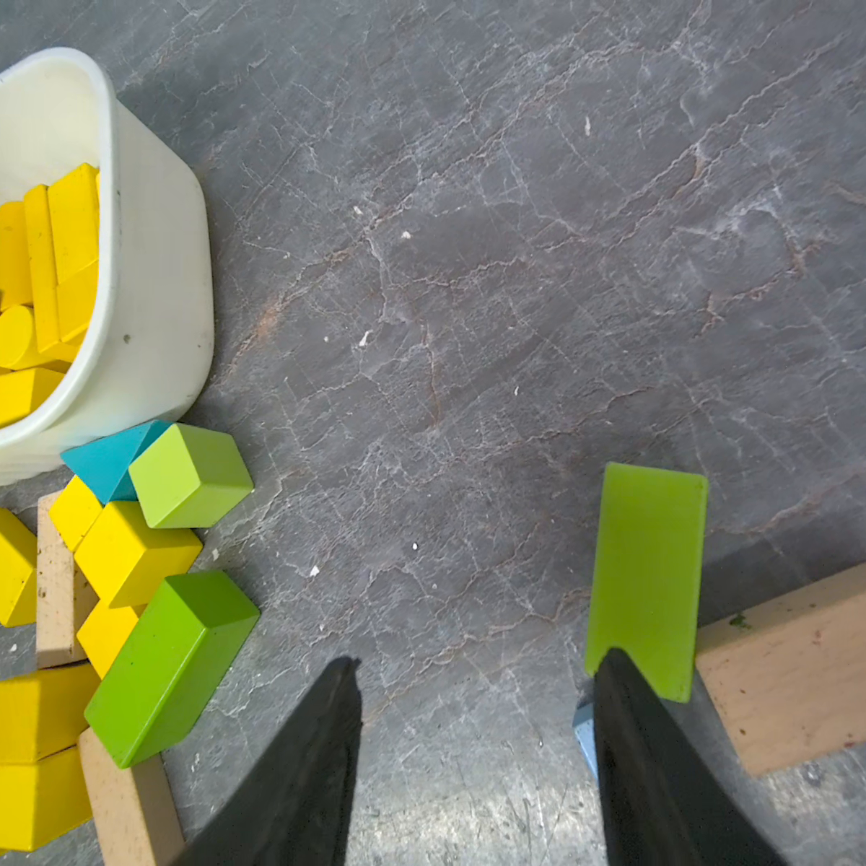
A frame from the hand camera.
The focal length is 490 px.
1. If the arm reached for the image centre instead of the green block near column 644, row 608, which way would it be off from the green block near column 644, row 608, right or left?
left
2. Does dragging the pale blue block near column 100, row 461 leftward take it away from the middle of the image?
yes
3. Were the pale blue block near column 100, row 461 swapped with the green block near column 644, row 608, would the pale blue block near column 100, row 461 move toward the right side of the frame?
yes
